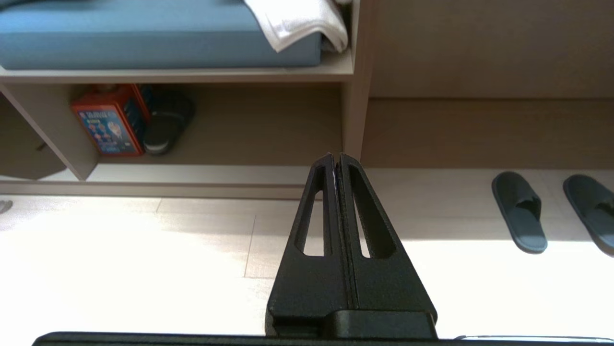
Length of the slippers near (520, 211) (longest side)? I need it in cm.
26.7 cm
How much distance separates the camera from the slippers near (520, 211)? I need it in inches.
35.1 in
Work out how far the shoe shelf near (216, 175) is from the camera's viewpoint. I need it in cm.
94.6 cm
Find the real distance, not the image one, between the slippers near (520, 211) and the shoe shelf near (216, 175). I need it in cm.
89.3 cm
